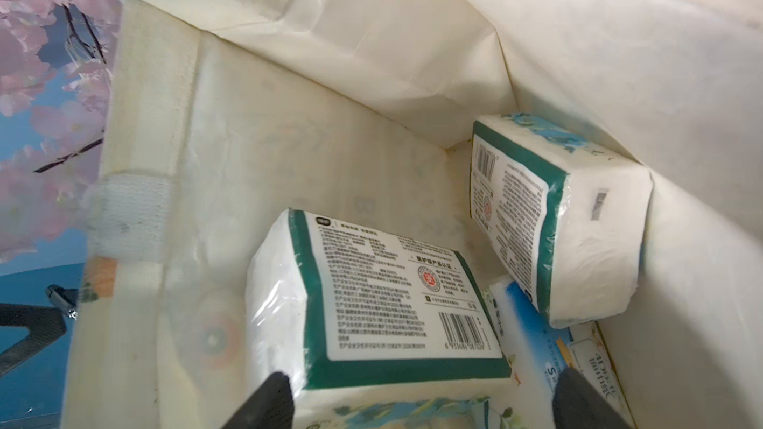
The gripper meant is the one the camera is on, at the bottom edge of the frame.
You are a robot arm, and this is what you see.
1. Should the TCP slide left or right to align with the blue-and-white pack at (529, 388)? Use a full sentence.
The side of the gripper that the blue-and-white pack at (529, 388) is on is the right.
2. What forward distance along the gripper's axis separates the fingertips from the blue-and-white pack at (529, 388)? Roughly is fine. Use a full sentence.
For the fingertips to be even with the blue-and-white pack at (529, 388), the arm must advance 8 cm.
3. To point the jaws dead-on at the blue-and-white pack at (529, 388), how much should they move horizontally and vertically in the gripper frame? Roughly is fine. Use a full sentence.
The alignment correction needed for the blue-and-white pack at (529, 388) in the gripper frame is 7 cm right and 10 cm down.
